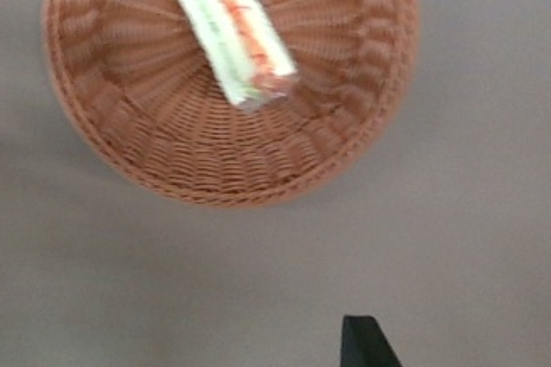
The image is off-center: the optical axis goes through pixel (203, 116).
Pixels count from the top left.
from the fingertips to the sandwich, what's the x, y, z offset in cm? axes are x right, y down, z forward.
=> 3.1, -12.2, 30.8
